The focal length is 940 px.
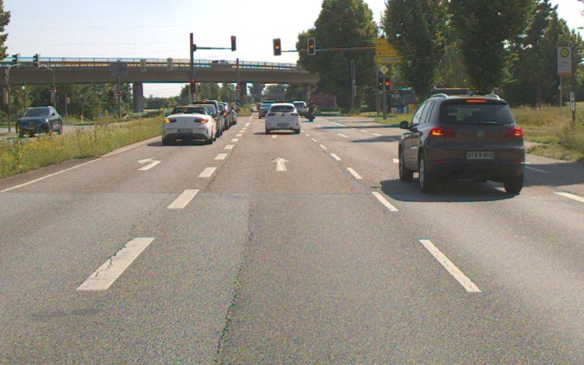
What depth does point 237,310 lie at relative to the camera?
708 centimetres

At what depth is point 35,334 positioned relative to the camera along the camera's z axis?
6.44 m

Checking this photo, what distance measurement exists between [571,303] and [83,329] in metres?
3.77

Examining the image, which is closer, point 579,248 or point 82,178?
point 579,248

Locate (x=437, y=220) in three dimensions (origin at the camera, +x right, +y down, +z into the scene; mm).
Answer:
(1961, 485, 12759)

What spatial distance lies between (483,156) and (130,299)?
29.8 ft

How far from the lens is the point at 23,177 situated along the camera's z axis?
20060 millimetres

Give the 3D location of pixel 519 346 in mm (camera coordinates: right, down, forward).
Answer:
(1492, 1017, 6237)

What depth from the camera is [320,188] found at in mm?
17527

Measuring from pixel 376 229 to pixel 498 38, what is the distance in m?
36.3

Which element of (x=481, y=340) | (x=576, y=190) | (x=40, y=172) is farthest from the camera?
(x=40, y=172)

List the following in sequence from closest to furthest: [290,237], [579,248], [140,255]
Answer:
[140,255], [579,248], [290,237]

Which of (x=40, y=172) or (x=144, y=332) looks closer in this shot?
(x=144, y=332)

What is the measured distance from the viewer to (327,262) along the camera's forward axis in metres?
9.33

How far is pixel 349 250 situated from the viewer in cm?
1003

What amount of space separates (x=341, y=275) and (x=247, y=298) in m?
1.34

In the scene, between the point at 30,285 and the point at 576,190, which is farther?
the point at 576,190

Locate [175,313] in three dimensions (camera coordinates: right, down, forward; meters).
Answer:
(-0.87, 0.92, 7.09)

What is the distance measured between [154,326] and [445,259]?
12.8 feet

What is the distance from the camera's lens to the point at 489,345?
244 inches

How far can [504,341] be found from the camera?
20.7 ft

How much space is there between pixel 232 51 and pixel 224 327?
7158 cm

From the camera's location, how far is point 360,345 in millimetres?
6100
